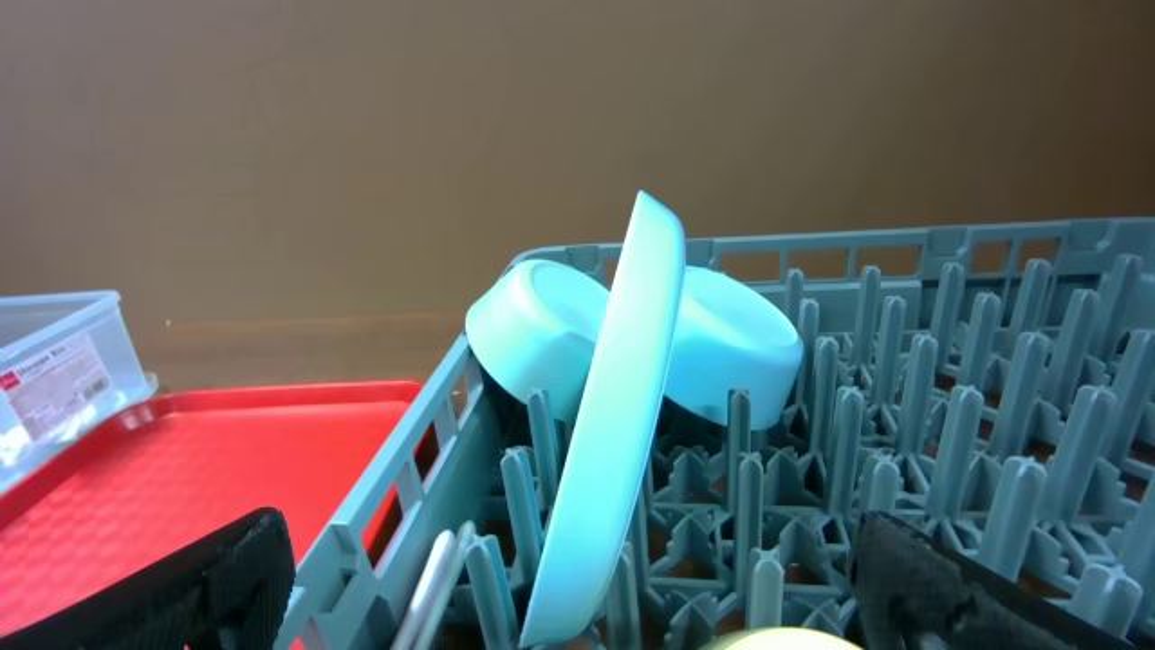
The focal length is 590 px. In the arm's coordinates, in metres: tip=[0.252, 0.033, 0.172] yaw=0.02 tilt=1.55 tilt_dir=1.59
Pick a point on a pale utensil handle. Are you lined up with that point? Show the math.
Pale utensil handle: pixel (434, 578)
Spot straight below the gripper: below the picture
Error right in the picture ≈ -0.080 m
Error up in the picture ≈ 0.121 m
Picture right, in the arm's axes = (cos(yaw), sin(yaw)) = (cos(0.02), sin(0.02)) = (1.000, 0.020)
Picture up, in the arm's axes = (-sin(yaw), cos(yaw)) = (-0.020, 1.000)
Move = error right × picture right + error up × picture up = -0.080 × (1.000, 0.020) + 0.121 × (-0.020, 1.000) = (-0.082, 0.119) m
Goal = tip + move = (0.252, 0.033) + (-0.082, 0.119) = (0.170, 0.152) m
Distance to move = √((-0.082)² + 0.119²) = 0.145 m
Lined up (within 0.02 m)? 0.145 ≥ 0.02, so no
